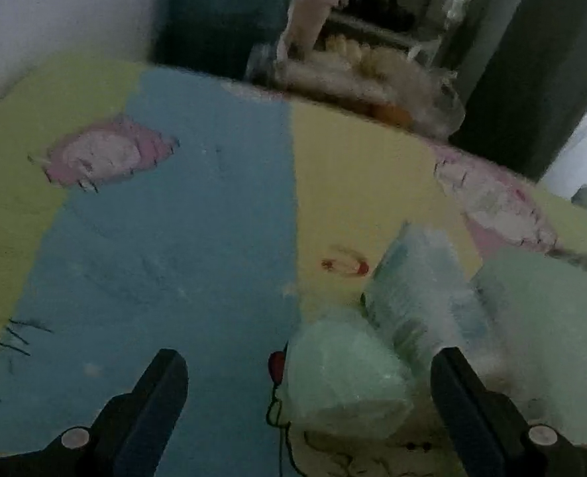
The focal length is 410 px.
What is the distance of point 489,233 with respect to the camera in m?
0.282

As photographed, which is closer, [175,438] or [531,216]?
[175,438]

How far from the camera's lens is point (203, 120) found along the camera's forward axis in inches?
11.05

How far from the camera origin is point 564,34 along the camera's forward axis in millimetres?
1398

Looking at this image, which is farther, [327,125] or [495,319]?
[327,125]

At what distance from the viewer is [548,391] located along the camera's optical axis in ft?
0.347

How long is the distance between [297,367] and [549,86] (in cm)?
209.3

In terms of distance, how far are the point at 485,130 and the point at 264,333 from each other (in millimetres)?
1988

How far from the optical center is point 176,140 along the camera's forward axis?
256 millimetres

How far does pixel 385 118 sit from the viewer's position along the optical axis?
904mm

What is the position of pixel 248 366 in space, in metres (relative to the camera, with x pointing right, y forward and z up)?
(-0.019, 0.161, -0.053)

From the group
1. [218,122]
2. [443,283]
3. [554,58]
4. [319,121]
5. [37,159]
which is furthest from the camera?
[554,58]

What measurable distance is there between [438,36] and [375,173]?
1.750 metres

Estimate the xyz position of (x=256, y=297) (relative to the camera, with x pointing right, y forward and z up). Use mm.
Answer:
(-17, 187, -27)

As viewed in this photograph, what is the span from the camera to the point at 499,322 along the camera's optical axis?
135mm

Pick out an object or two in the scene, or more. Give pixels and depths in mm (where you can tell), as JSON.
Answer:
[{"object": "clear-wrapped tissue pack", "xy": [423, 294]}, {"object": "soft mint-green wrapped pack", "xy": [350, 380], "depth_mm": 122}, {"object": "colourful cartoon mat", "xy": [158, 261], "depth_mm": 186}, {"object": "mint-green box", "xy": [562, 340], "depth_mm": 122}]

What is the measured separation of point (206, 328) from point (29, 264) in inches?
3.61

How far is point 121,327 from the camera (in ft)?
0.513
